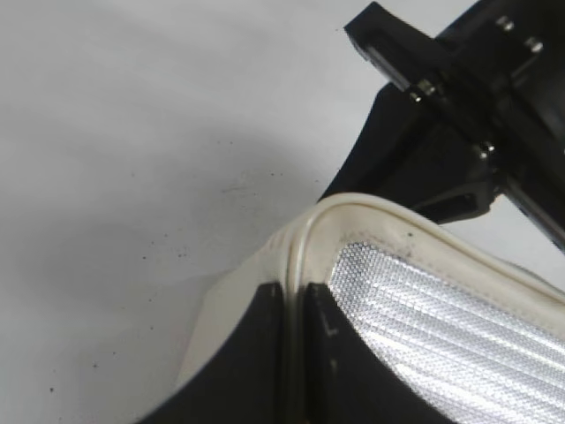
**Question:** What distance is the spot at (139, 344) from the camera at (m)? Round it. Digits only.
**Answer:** 0.22

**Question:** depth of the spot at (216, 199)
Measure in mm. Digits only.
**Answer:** 237

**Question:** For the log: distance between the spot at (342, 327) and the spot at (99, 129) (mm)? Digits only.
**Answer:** 183

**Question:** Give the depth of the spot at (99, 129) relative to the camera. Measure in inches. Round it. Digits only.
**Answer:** 9

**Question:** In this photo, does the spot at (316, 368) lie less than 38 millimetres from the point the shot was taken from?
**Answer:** No

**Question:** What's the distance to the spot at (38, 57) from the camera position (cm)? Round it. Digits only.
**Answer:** 22

